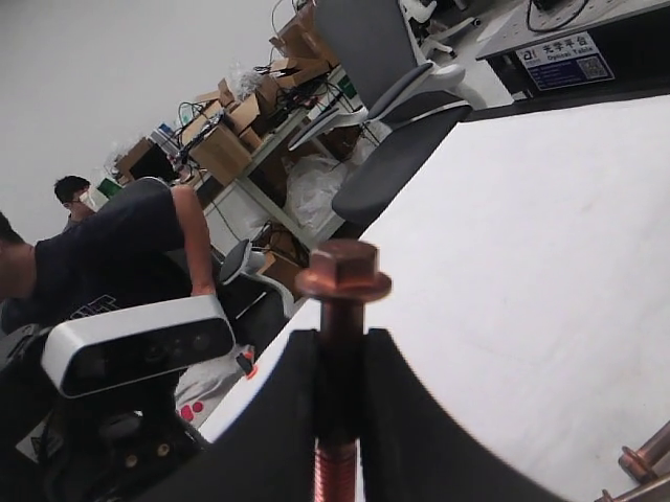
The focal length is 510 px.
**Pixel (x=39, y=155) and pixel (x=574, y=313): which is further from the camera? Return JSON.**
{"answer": "pixel (x=39, y=155)"}

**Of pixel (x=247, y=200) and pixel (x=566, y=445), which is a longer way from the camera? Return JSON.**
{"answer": "pixel (x=247, y=200)"}

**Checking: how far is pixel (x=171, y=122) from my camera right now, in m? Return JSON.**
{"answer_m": 3.32}

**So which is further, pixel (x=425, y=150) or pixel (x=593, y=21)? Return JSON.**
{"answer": "pixel (x=425, y=150)"}

